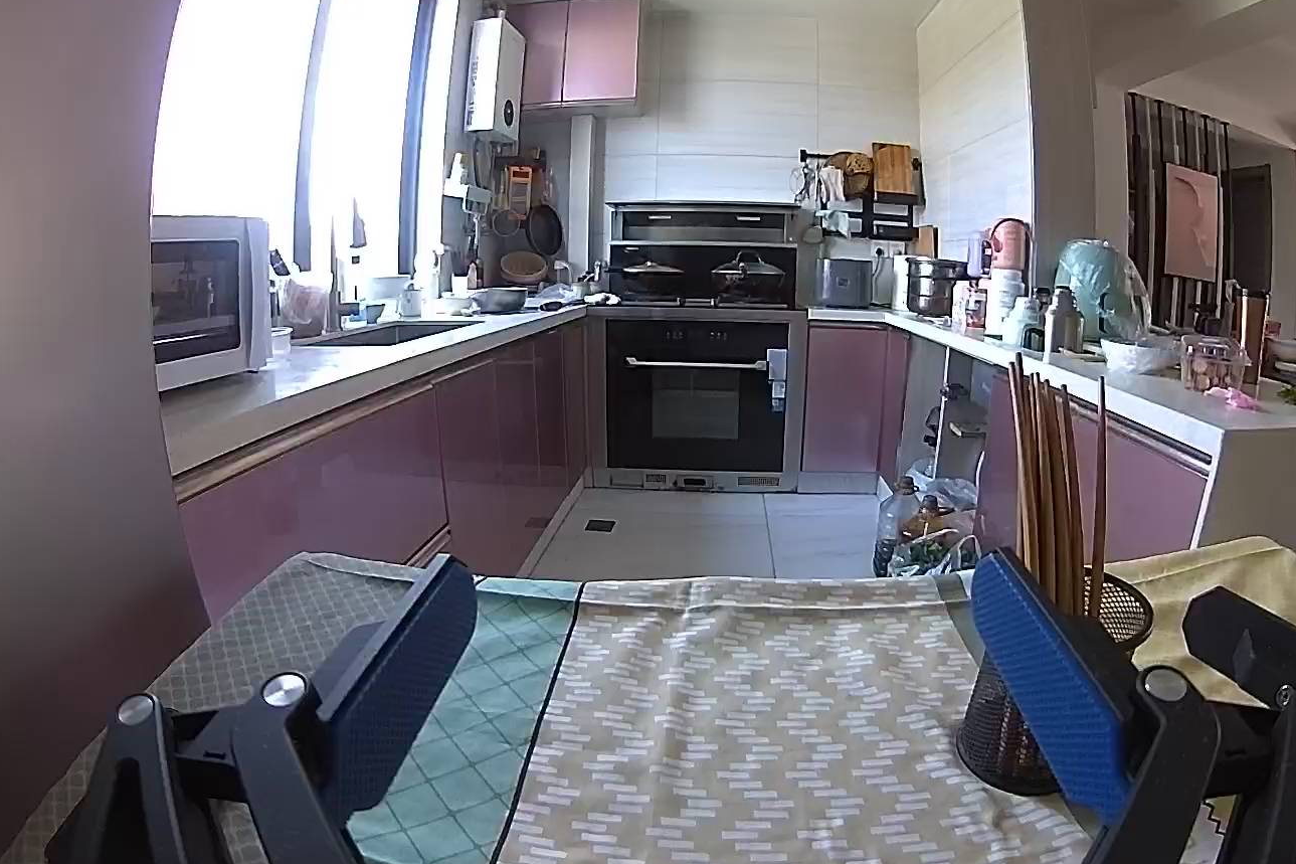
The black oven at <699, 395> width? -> 32.4 in
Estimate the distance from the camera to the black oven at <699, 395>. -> 101.4 in
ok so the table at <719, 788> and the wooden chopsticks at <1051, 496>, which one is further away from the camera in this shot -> the wooden chopsticks
